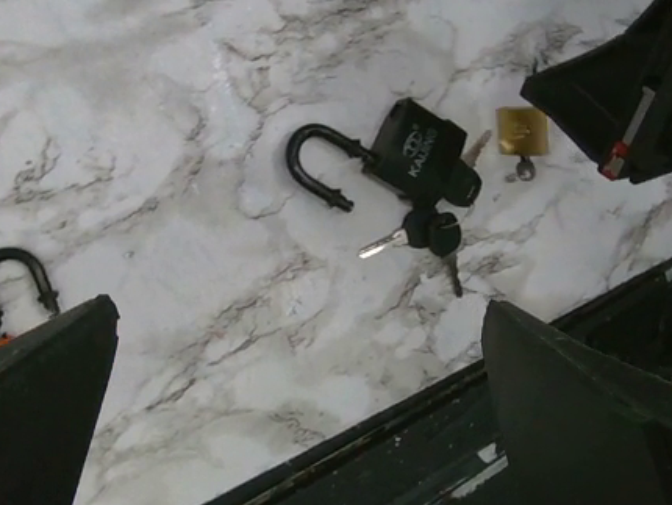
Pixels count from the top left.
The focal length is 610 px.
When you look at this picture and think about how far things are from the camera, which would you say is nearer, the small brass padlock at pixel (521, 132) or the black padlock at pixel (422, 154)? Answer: Pretty sure it's the black padlock.
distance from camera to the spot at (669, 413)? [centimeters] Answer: It's about 8.2 centimeters away.
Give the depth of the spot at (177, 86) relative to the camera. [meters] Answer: Its depth is about 0.327 meters.
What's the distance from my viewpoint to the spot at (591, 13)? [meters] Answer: Depth: 0.473 meters.
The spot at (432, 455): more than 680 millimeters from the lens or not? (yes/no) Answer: no
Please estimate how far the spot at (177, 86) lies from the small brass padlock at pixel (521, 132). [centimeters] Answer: Roughly 24.5 centimeters in a straight line.
